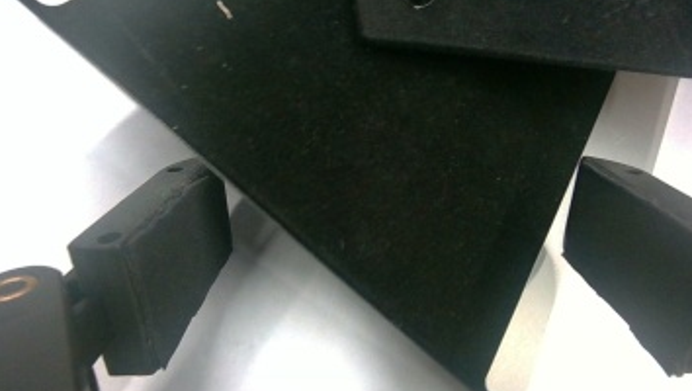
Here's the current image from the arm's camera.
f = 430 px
**depth of the surface at (x=691, y=8)
1: 71 mm
2: 104 mm
3: 48 mm
4: 152 mm**
2: 104 mm

**Does the gap between the lens and the surface at (x=687, y=364) exceed 130 mm?
1: Yes
2: No**
2: No

**How far is the surface at (x=415, y=331) from where the picture was taken?
1: 33 mm
2: 20 mm
3: 56 mm
4: 95 mm**
4: 95 mm

**Quick check: how far is the surface at (x=65, y=151) from the surface at (x=575, y=47)?
1: 323 mm
2: 128 mm
3: 203 mm**
2: 128 mm

